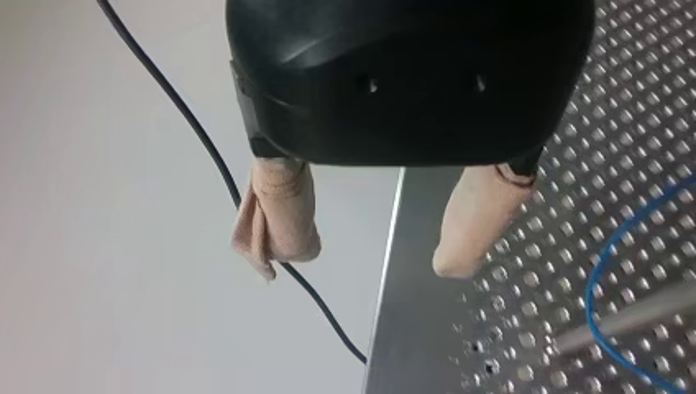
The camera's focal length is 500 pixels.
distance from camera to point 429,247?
33.5cm.
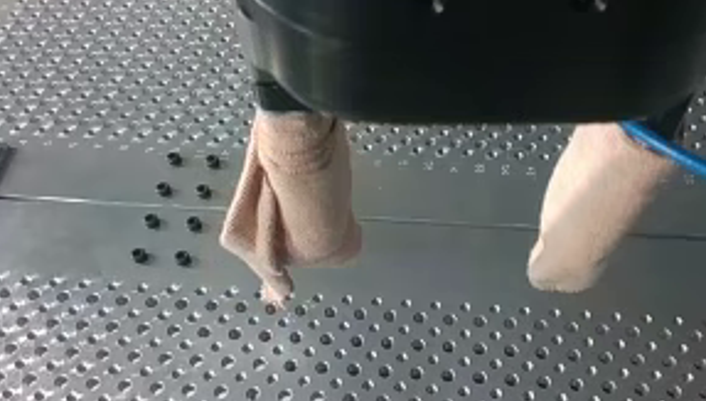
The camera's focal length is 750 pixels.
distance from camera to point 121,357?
49.8cm.
